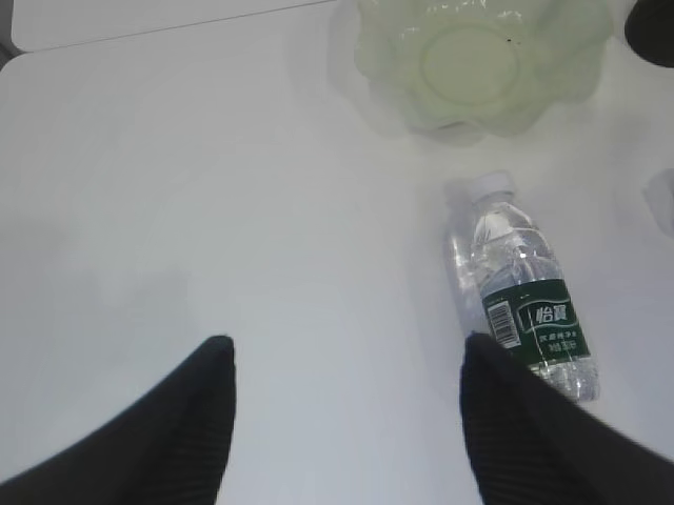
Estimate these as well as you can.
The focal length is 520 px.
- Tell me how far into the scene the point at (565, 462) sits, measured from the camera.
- around 0.071 metres
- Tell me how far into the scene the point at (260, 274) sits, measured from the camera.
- around 0.441 metres
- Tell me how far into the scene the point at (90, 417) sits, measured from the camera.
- around 0.411 metres
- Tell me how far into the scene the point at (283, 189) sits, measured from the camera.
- around 0.468 metres
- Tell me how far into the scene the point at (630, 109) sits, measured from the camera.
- around 0.469 metres
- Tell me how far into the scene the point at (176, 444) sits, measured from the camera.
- around 0.083 metres
